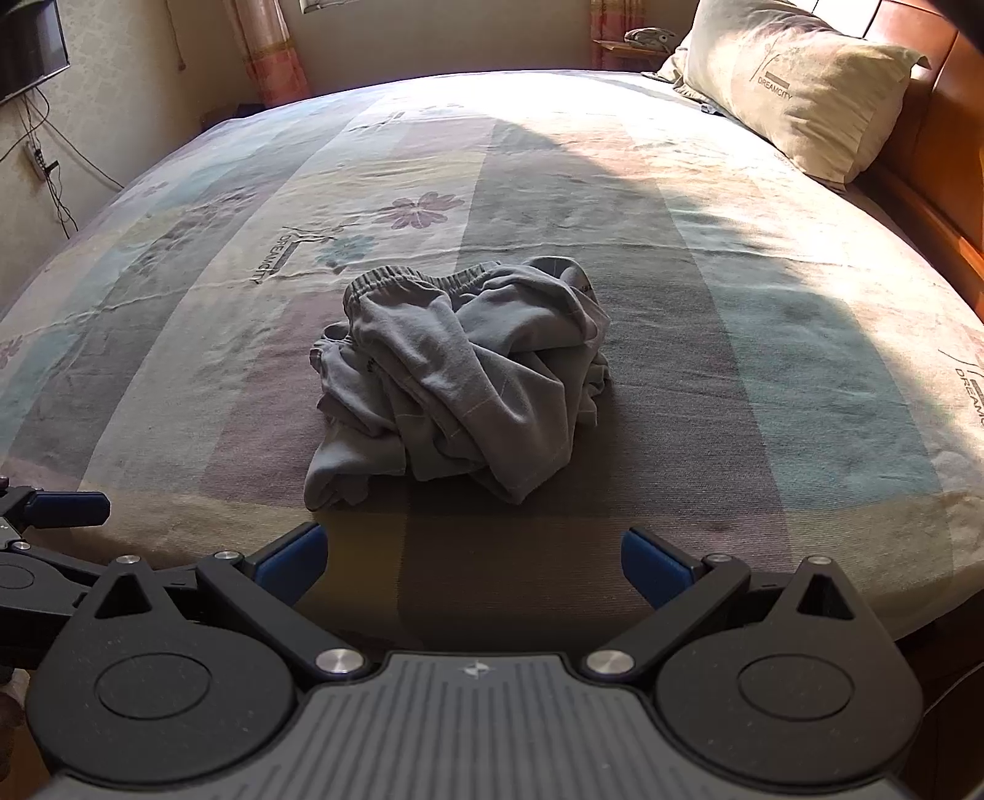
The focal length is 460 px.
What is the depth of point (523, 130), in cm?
69.0
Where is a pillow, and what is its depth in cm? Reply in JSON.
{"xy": [797, 106], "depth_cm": 50.7}
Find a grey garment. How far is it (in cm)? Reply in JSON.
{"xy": [476, 370], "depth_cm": 23.1}
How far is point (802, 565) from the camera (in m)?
0.075
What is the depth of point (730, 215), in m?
0.471
